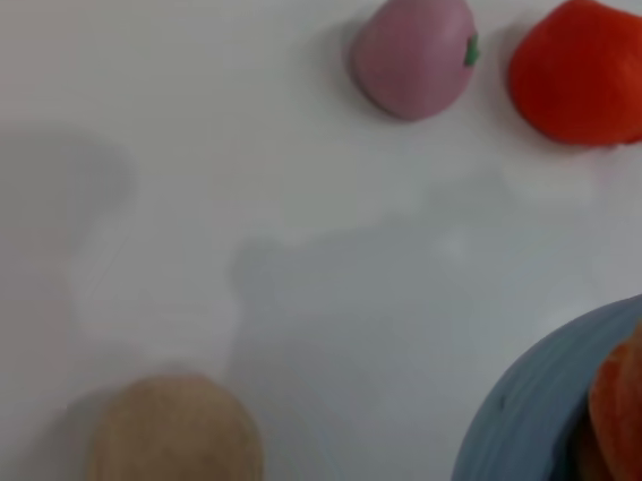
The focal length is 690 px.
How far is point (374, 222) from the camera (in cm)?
33.8
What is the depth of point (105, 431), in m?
0.25
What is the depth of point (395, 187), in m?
0.35
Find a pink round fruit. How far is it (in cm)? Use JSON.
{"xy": [413, 57], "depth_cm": 33.8}
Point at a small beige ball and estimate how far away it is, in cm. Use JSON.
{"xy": [172, 429], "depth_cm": 23.8}
